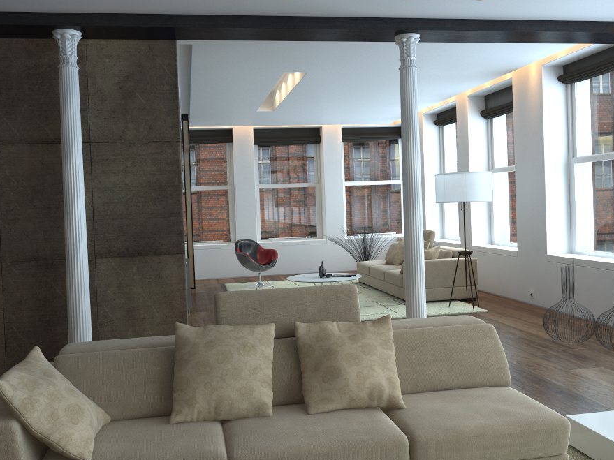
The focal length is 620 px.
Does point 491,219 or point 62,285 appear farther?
point 491,219

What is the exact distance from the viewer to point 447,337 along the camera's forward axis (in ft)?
11.2

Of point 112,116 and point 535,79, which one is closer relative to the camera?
point 112,116

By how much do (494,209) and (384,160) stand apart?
4.04 m

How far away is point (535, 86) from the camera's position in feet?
25.5

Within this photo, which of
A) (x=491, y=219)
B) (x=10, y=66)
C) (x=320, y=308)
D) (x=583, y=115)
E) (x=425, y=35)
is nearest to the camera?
(x=320, y=308)

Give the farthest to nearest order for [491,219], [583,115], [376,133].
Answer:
[376,133]
[491,219]
[583,115]

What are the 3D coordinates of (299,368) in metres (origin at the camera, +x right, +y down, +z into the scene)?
(-0.04, 0.71, 3.19)

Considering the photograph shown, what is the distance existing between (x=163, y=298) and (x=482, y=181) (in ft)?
13.6

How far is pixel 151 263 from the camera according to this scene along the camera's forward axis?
215 inches

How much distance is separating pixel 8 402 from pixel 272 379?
4.07 feet

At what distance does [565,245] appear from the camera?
7.75 metres

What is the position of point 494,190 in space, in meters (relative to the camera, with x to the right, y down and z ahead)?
(2.88, -0.60, 9.61)

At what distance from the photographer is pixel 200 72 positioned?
719cm

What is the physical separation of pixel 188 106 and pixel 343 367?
764 centimetres

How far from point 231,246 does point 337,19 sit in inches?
299

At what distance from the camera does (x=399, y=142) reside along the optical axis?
13328mm

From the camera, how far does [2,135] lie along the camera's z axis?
204 inches

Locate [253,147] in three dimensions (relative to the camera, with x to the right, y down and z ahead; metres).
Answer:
(-1.09, -1.70, 12.70)

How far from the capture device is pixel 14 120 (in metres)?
5.21

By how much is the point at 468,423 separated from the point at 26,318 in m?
3.98

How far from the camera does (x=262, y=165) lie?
12.8m

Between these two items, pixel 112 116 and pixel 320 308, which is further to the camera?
pixel 112 116
